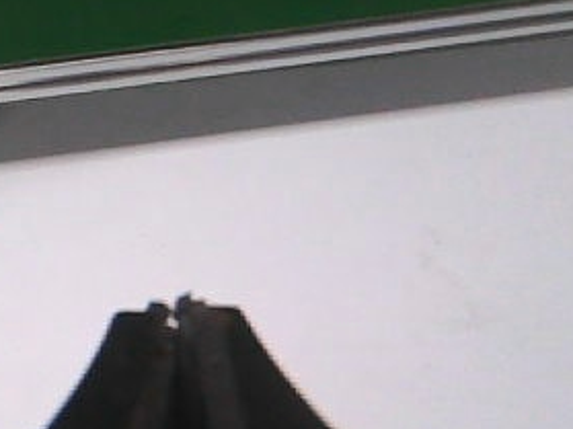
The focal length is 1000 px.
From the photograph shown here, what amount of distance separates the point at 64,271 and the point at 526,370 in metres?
0.157

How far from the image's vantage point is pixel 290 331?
344 mm

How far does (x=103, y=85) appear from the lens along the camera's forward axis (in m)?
0.305

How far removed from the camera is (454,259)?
360 millimetres

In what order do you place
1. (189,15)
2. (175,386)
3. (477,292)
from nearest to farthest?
(175,386) → (189,15) → (477,292)

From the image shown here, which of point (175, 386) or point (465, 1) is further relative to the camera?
point (465, 1)

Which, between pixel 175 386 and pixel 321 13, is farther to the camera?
pixel 321 13

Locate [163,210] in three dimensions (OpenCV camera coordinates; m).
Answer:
(-0.043, -0.001, 0.352)

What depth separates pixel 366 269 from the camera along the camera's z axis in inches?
13.96

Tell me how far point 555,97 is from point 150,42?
0.167m

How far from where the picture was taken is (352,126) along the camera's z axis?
37.3cm

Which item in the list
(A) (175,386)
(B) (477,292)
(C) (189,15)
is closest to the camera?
(A) (175,386)

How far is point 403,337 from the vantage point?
0.348m

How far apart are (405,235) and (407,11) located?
8.6cm

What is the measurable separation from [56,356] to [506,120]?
0.183m

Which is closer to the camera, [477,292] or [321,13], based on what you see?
[321,13]

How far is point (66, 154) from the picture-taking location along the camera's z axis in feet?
1.162

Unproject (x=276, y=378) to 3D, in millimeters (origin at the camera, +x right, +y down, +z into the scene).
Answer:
(-1, 16, 101)

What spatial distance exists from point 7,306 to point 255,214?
0.091 meters

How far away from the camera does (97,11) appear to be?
0.296 meters

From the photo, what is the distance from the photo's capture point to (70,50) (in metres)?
0.291

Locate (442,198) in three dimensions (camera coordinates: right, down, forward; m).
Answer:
(0.055, -0.006, 0.368)

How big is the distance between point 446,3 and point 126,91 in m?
0.122
